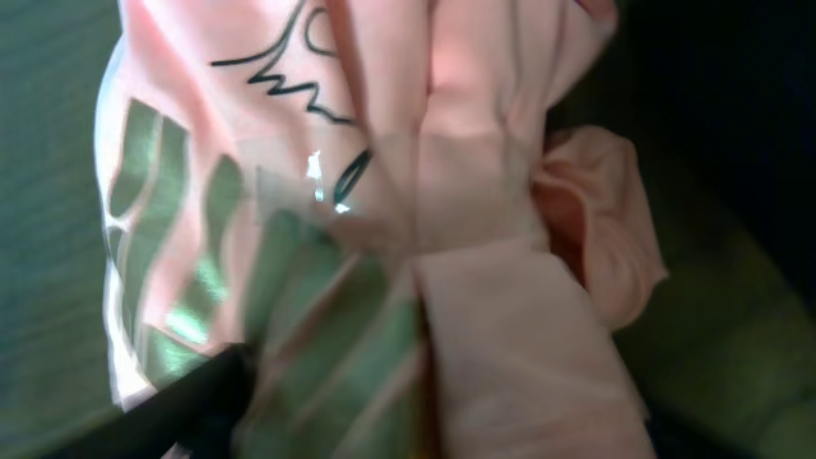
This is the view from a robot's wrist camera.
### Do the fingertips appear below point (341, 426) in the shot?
no

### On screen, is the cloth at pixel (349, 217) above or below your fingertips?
above

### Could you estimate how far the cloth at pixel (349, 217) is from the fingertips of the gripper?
4.4 cm

